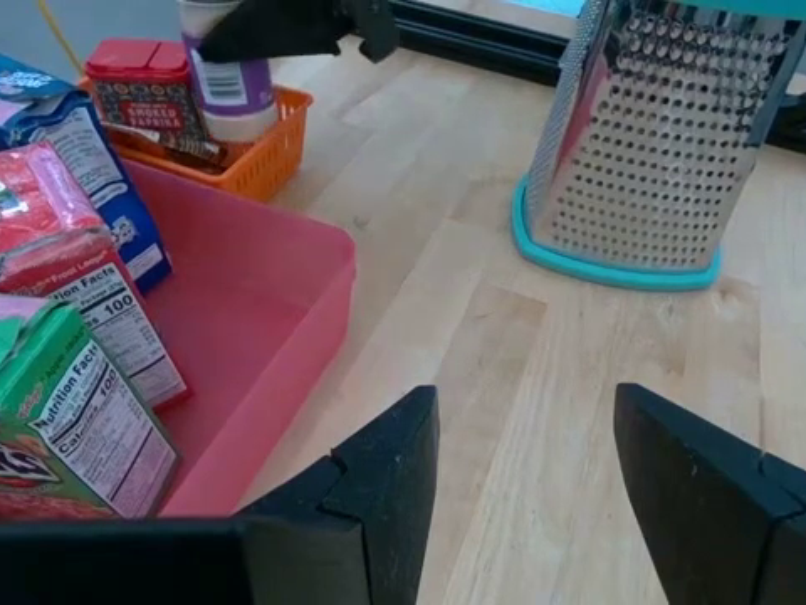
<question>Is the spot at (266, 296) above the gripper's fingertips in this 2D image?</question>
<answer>Yes.</answer>
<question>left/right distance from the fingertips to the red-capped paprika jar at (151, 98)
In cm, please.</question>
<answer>22.2 cm to the left.</answer>
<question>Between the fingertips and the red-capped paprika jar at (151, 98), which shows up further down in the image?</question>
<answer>The fingertips.</answer>
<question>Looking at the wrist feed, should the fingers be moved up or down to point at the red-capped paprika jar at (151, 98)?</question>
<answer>Up.</answer>
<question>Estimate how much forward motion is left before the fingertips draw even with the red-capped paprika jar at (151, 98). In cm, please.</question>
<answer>28.1 cm.</answer>
